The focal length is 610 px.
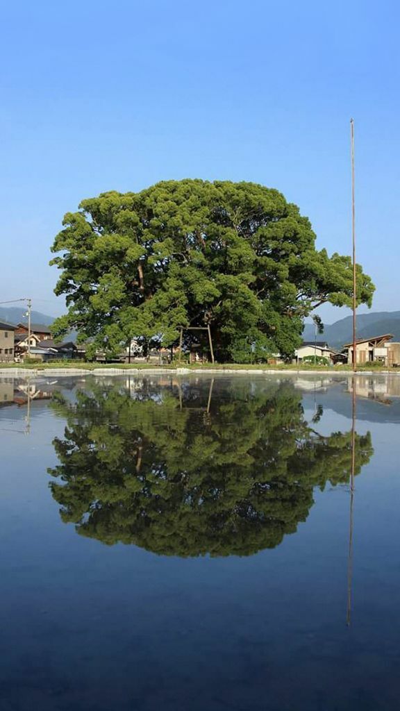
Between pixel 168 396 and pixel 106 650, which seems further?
pixel 168 396

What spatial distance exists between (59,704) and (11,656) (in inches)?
22.0

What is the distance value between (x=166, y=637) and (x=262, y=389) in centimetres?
2359

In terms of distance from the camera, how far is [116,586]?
167 inches

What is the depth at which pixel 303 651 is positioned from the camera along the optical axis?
133 inches

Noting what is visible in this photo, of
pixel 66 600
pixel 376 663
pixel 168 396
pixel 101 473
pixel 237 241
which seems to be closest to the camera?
pixel 376 663

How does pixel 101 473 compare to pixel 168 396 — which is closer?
pixel 101 473

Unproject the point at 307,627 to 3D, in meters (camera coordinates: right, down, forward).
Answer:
(0.65, 1.64, 3.65)

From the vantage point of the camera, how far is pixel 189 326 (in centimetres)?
5566

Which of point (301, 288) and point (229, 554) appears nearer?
point (229, 554)

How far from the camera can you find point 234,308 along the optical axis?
171 feet

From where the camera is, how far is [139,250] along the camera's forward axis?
51.2 meters

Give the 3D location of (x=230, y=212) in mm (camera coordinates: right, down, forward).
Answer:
(2746, -13037, 55125)

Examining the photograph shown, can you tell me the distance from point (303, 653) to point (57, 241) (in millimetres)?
55461

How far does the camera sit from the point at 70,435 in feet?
38.3

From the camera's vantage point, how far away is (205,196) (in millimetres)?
54188

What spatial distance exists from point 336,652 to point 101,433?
881 centimetres

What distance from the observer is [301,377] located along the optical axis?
142 ft

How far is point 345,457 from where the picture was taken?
9.48 metres

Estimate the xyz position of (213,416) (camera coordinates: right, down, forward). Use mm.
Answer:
(340, 1524, 15203)

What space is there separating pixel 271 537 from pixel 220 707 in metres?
2.66

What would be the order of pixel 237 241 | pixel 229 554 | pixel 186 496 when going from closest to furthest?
pixel 229 554
pixel 186 496
pixel 237 241

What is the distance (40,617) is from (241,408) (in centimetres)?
1366
